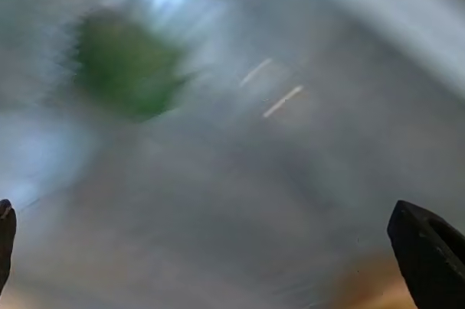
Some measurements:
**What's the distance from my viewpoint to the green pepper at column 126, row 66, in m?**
0.167 meters.

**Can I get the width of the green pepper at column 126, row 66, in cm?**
4.1 centimeters.

